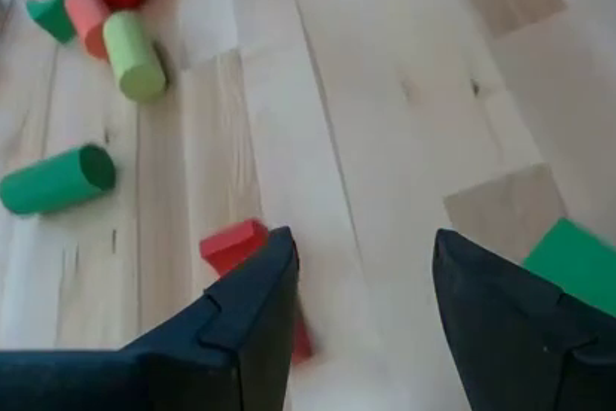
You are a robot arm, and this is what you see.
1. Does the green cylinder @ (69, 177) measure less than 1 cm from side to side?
No
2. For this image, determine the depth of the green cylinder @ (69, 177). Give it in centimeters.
That's 27.5 cm.
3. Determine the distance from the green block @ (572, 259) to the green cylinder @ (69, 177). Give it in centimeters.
I'd say 25.8 cm.
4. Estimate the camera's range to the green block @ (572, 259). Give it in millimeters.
The camera is 175 mm from the green block @ (572, 259).
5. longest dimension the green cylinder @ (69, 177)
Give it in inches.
About 2.7 in.
